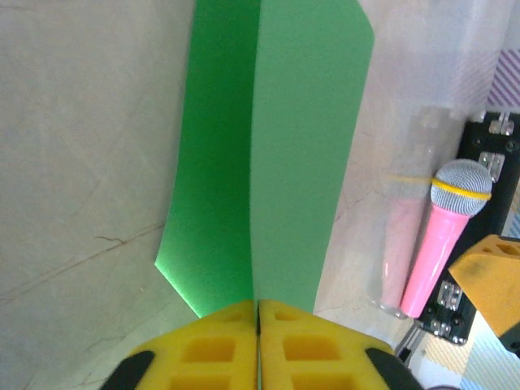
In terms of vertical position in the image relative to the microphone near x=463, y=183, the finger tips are further down.
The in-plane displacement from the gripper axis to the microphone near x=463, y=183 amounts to 8 in right and 2 in down.
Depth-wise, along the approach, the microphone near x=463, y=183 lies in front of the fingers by 8 in.
